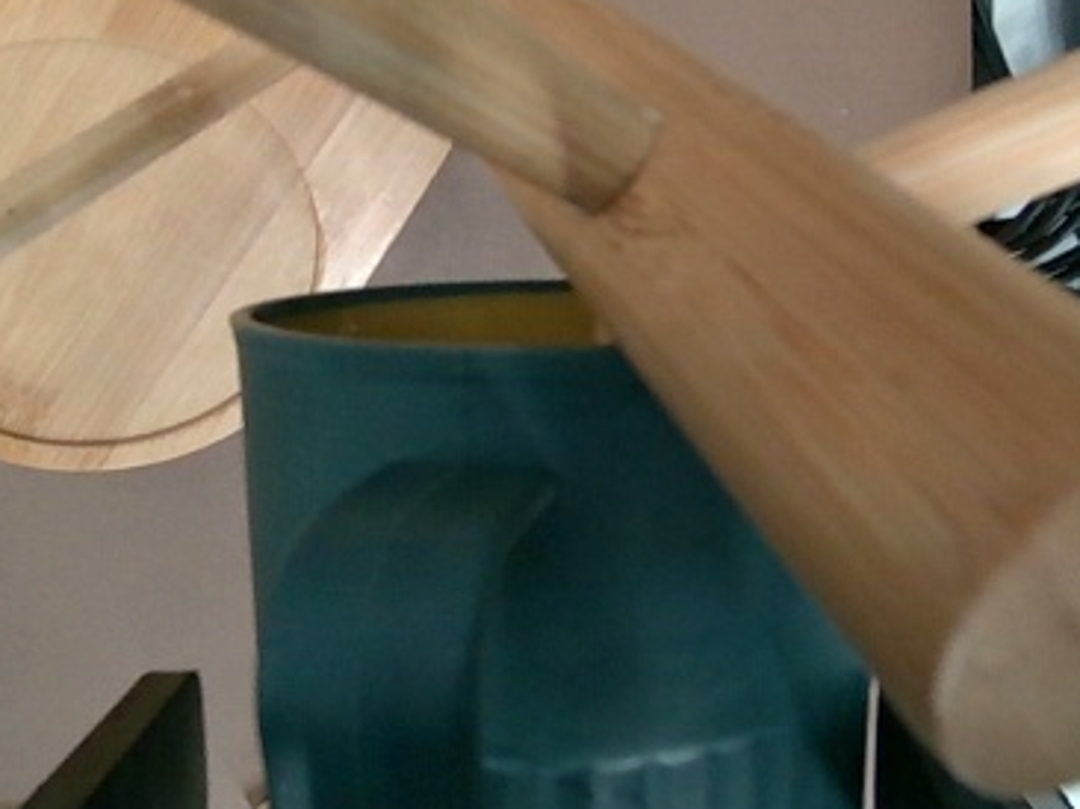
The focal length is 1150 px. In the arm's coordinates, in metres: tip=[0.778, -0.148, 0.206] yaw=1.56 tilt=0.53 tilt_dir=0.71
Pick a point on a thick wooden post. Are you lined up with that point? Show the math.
Thick wooden post: at (839, 358)
Going straight down, the gripper lands at: (320, 237)
Error right in the image ≈ 0.002 m
Error up in the image ≈ 0.097 m (as if seen from straight overhead; perspective puts the point's pixel below the landing spot)
Image right, in the arm's axes = (cos(yaw), sin(yaw)) = (cos(1.56), sin(1.56)) = (0.011, 1.000)
Image up, in the arm's axes = (-sin(yaw), cos(yaw)) = (-1.000, 0.011)
Move = error right × image right + error up × image up = 0.002 × (0.011, 1.000) + 0.097 × (-1.000, 0.011) = (-0.097, 0.003) m
Target = tip + move = (0.778, -0.148) + (-0.097, 0.003) = (0.681, -0.145) m
Length of the move = √((-0.097)² + 0.003²) = 0.097 m
Lined up (within 0.02 m)? 0.097 ≥ 0.02, so no
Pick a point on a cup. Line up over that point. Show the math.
Cup: at (517, 597)
Going straight down, the gripper lands at: (320, 237)
Error right in the image ≈ -0.012 m (as if seen from straight overhead; perspective puts the point's pixel right of the landing spot)
Error up in the image ≈ 0.061 m (as if seen from straight overhead; perspective puts the point's pixel below the landing spot)
Image right, in the arm's axes = (cos(yaw), sin(yaw)) = (cos(1.56), sin(1.56)) = (0.011, 1.000)
Image up, in the arm's axes = (-sin(yaw), cos(yaw)) = (-1.000, 0.011)
Move = error right × image right + error up × image up = -0.012 × (0.011, 1.000) + 0.061 × (-1.000, 0.011) = (-0.061, -0.011) m
Target = tip + move = (0.778, -0.148) + (-0.061, -0.011) = (0.717, -0.159) m
Length of the move = √((-0.061)² + (-0.011)²) = 0.062 m
Lined up to begin with (within 0.02 m)? 0.062 ≥ 0.02, so no
